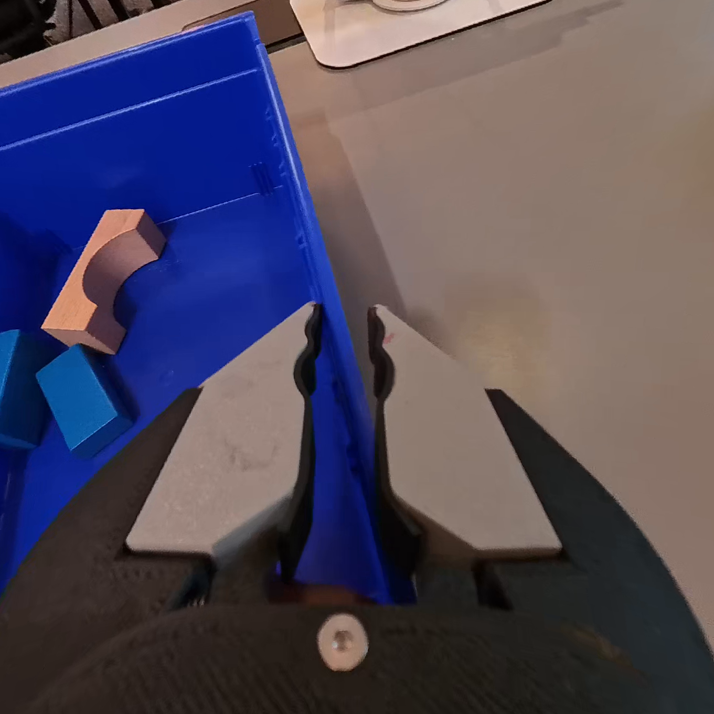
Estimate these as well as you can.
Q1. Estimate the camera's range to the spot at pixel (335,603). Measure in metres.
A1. 0.177 metres

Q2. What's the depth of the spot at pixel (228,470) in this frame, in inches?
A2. 3.0 inches

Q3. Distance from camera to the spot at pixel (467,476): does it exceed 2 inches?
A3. Yes

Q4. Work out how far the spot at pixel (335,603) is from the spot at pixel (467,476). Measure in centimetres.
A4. 13.3 centimetres

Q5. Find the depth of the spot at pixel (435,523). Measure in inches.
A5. 2.7 inches

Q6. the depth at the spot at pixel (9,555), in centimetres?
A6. 20.4 centimetres

